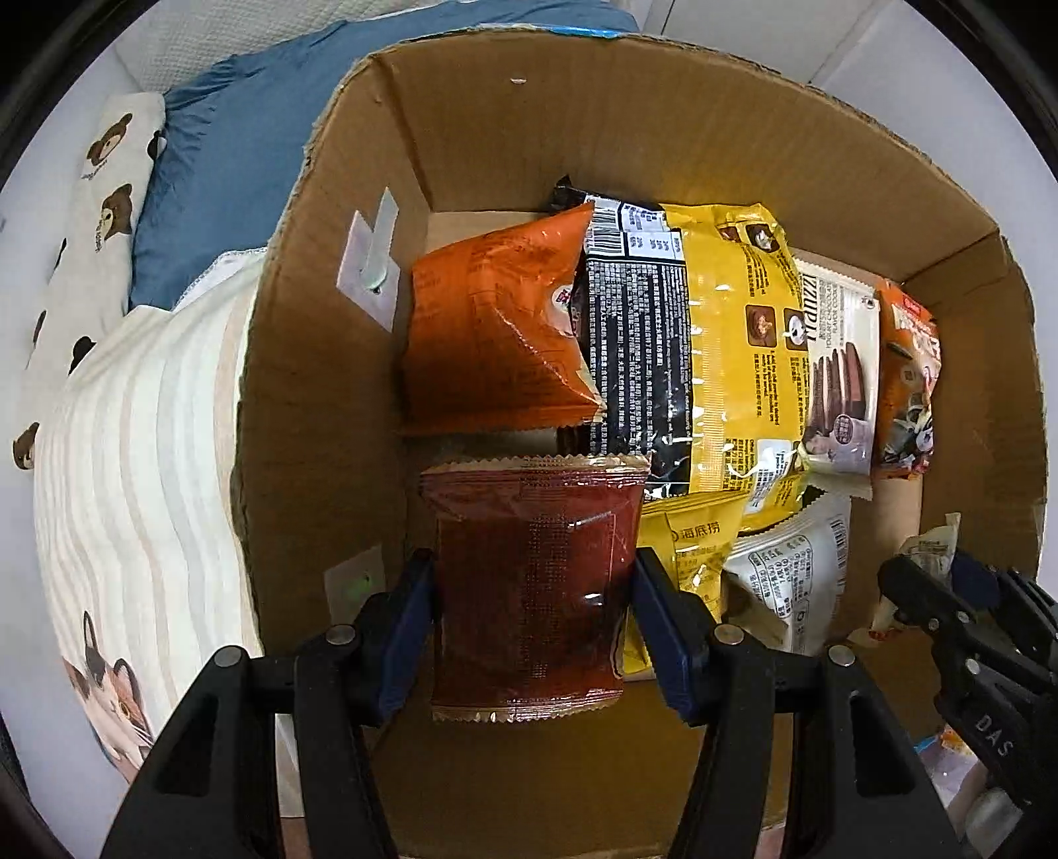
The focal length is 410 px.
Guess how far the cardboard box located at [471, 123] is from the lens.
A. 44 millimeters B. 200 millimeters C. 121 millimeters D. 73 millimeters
C. 121 millimeters
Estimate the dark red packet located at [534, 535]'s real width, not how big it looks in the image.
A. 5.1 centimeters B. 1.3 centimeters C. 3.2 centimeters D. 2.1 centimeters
A. 5.1 centimeters
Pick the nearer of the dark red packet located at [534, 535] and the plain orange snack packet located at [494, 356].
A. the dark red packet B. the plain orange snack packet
A. the dark red packet
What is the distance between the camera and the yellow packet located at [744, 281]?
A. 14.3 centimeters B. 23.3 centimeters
A. 14.3 centimeters
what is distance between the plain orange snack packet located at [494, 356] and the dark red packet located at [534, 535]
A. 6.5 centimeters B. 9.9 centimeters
A. 6.5 centimeters
